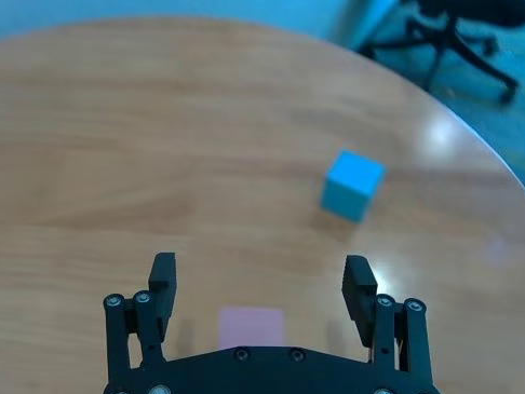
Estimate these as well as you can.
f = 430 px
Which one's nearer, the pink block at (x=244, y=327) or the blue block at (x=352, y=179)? Looks like the pink block.
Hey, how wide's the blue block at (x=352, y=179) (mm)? The blue block at (x=352, y=179): about 30 millimeters.
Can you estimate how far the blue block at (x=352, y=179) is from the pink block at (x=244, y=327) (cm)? About 12.0 centimeters.
